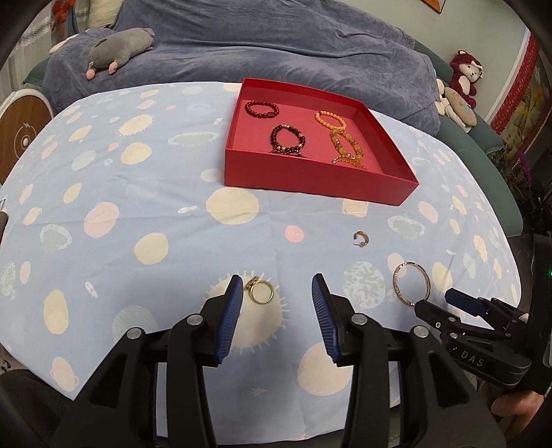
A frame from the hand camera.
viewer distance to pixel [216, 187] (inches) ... 8.7
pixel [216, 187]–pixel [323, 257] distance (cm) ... 13.4
